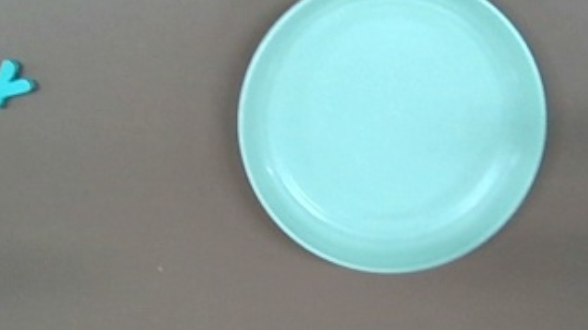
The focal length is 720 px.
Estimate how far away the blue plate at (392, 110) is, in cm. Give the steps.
Actual size ≈ 19.6 cm
Edge pixels: (238, 121), (544, 121)
Apparent size = 544 - 238 = 306 px
Depth = focal length · actual size / apparent size = 720 · 19.6 / 306 = 46.1 cm
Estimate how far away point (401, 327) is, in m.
0.527
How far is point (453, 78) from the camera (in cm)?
47.2
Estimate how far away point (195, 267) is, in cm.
51.3
